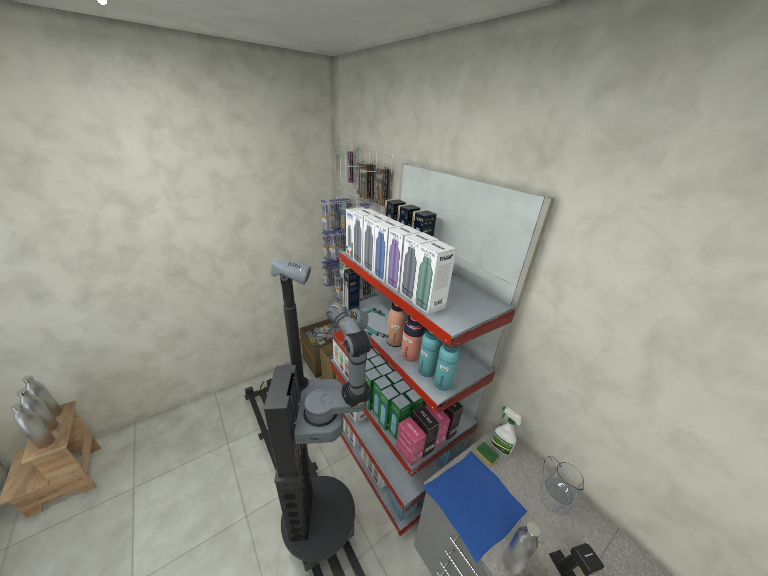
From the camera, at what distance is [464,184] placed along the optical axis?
145.8 centimetres

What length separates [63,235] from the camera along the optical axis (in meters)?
1.782

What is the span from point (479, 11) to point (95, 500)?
11.435 ft

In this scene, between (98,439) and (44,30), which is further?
(98,439)

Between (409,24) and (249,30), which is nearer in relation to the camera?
(409,24)

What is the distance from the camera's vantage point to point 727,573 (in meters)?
1.007

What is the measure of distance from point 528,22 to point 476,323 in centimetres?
114.2

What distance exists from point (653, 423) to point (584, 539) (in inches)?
23.18

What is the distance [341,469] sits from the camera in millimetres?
2268

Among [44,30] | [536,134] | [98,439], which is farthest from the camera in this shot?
[98,439]

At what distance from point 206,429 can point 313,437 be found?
1.780m

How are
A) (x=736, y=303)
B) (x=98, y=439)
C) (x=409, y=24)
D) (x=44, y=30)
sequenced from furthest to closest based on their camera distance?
1. (x=98, y=439)
2. (x=44, y=30)
3. (x=409, y=24)
4. (x=736, y=303)

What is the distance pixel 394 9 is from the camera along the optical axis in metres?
1.159

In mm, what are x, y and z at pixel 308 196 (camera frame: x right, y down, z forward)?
(-640, -775, 2531)

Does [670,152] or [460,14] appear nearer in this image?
[670,152]

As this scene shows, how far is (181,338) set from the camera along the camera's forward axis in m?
2.443

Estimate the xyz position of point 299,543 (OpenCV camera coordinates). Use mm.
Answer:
(-471, 1425, 1666)

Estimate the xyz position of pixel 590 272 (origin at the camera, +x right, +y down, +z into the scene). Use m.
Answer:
(0.778, -0.058, 1.126)

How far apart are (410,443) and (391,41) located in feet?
7.044

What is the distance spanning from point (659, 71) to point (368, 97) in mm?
1554

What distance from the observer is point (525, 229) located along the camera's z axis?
1258mm

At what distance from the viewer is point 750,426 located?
876mm

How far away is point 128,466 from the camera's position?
7.231 ft
